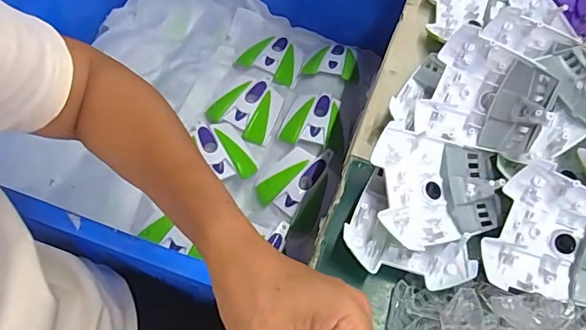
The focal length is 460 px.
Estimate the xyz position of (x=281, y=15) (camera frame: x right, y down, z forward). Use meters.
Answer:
(-0.020, -0.252, 0.776)

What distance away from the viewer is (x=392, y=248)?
0.363 meters

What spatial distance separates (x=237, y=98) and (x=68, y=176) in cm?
24.1

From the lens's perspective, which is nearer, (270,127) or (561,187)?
(561,187)

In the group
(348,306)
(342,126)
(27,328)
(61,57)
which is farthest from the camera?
(342,126)

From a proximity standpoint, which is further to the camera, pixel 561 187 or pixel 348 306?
pixel 561 187

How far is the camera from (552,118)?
36.7cm

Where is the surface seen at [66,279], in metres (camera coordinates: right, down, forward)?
(-0.212, 0.107, 0.434)

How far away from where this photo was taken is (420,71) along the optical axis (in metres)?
0.459

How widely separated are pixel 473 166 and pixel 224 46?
46.1cm

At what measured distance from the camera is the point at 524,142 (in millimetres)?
383

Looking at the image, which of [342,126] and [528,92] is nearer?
[528,92]

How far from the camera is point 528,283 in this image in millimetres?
347

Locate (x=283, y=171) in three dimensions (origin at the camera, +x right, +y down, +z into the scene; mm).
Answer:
(-12, 9, 592)

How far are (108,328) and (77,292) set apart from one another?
0.044 m

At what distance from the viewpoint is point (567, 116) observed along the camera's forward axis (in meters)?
0.394

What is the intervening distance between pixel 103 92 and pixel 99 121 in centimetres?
2.2

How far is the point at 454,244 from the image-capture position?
36.6cm

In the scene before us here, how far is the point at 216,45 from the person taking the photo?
728mm

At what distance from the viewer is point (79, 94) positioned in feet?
1.180

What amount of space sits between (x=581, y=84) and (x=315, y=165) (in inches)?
12.02

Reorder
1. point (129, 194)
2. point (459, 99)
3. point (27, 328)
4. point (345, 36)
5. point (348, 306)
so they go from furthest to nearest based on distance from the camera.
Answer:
point (345, 36)
point (129, 194)
point (459, 99)
point (27, 328)
point (348, 306)

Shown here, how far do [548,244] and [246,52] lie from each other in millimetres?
512
